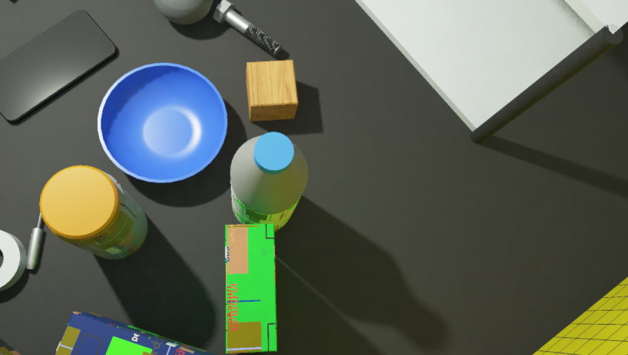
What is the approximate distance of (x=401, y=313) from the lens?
62.6 cm

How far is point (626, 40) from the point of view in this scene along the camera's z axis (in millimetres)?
746

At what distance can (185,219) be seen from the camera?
2.035ft

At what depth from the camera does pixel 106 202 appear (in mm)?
466

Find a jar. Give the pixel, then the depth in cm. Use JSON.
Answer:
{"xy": [93, 212], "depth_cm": 46.2}

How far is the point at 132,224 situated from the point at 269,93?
19.8cm

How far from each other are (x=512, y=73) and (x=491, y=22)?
70 millimetres

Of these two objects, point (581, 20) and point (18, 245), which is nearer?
point (18, 245)

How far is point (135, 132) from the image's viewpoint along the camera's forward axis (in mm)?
632

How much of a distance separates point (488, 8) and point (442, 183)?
0.767 feet

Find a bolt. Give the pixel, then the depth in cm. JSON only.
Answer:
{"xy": [244, 26], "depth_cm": 66.1}

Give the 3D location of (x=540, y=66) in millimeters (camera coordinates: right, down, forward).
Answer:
(278, -136, 707)

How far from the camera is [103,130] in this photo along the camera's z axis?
1.962 ft

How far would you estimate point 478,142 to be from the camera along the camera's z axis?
0.68 metres

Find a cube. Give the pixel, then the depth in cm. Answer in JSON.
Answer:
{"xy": [271, 90], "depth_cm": 61.4}

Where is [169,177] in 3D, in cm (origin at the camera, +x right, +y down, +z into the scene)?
(-15.2, 0.0, 60.6)

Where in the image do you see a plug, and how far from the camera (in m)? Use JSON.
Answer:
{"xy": [35, 245], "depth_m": 0.585}

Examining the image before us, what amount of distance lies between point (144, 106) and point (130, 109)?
0.01 meters

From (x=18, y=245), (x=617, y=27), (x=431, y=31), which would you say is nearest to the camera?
(x=617, y=27)

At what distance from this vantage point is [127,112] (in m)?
0.63

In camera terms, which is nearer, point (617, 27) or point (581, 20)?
point (617, 27)
